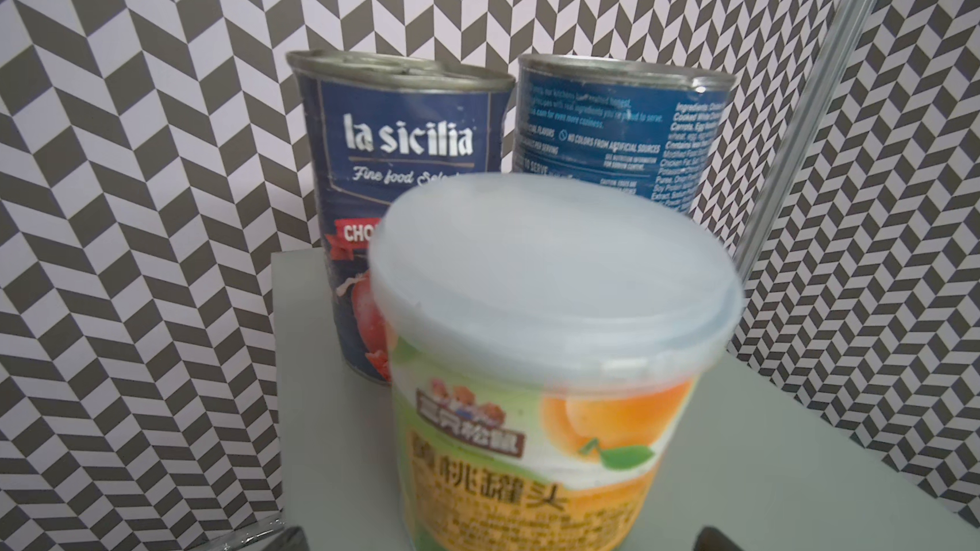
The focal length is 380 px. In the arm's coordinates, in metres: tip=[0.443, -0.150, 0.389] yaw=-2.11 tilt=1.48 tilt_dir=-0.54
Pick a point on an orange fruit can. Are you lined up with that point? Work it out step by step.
Orange fruit can: pixel (545, 396)
Where the gripper would land, going straight down: (493, 549)
Gap right in the image ≈ 0.005 m
Gap up in the image ≈ -0.009 m, ignoring height (the point only appears above the landing spot because of the viewpoint)
Image right, in the arm's axes = (cos(yaw), sin(yaw)) = (cos(-2.11), sin(-2.11)) = (-0.513, -0.858)
Image up, in the arm's axes = (-sin(yaw), cos(yaw)) = (0.858, -0.513)
Move = gap right × image right + gap up × image up = 0.005 × (-0.513, -0.858) + (-0.009) × (0.858, -0.513) = (-0.010, 0.000) m
New position = tip + move = (0.443, -0.150) + (-0.010, 0.000) = (0.433, -0.150) m
Length of the move = √((-0.010)² + 0.000²) = 0.010 m
Lined up (within 0.02 m)? 0.010 < 0.02, so yes
